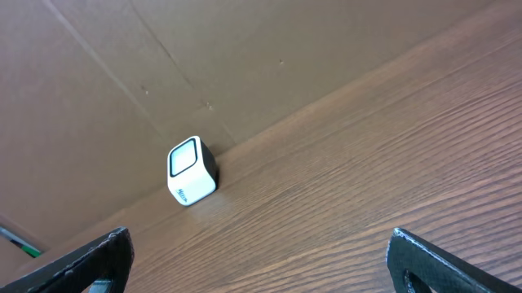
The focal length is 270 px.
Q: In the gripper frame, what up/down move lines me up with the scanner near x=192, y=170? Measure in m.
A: It's 0.189 m down in the gripper's frame.
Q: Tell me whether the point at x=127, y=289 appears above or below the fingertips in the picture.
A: The point at x=127, y=289 appears below the fingertips in the picture.
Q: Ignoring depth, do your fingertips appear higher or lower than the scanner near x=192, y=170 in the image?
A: In the image, the fingertips appear lower than the scanner near x=192, y=170.
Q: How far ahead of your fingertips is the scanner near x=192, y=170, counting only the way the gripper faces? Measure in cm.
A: 37.9 cm from the fingertips.
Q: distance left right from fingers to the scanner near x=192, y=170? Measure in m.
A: Estimate: 0.133 m left.
